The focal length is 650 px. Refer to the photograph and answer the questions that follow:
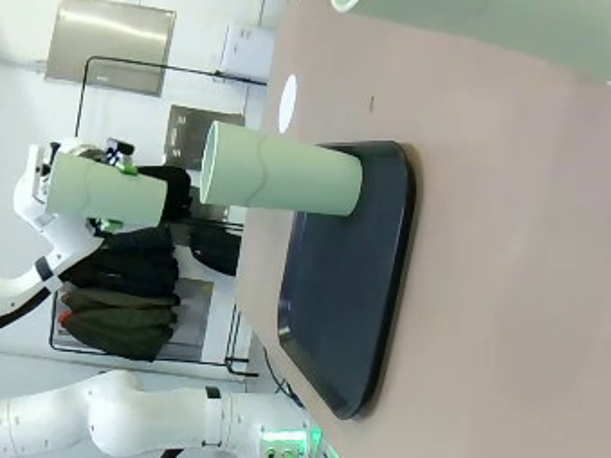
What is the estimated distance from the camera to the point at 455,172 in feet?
1.65

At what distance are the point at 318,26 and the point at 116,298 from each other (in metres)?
3.48

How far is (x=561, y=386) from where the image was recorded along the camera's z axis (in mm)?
339

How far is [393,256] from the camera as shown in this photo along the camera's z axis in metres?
0.55

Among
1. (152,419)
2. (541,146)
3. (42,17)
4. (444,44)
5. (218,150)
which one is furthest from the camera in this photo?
(42,17)

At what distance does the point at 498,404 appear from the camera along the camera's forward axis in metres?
0.39

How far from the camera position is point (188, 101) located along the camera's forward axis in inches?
171.88

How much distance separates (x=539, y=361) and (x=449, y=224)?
6.21 inches

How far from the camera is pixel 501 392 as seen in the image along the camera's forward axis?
39.2 centimetres

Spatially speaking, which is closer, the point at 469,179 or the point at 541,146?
the point at 541,146

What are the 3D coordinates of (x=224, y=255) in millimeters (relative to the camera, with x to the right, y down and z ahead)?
(-543, 173, 4380)

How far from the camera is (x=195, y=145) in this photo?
4.40 meters

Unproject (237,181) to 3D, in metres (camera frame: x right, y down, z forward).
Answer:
(-0.066, -0.047, 0.639)

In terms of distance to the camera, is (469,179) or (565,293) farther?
(469,179)

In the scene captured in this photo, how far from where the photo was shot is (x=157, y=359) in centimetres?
449.0

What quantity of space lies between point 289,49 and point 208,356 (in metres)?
3.76

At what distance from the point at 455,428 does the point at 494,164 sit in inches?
7.27

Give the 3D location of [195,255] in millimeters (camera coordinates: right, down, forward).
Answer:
(-740, 171, 4386)

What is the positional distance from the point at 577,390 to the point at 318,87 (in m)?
0.66

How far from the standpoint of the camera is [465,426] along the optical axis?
0.42m

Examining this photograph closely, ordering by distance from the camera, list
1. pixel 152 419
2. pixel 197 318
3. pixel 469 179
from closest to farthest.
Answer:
pixel 469 179, pixel 152 419, pixel 197 318

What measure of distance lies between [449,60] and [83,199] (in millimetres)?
542

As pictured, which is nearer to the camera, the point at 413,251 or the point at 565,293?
the point at 565,293
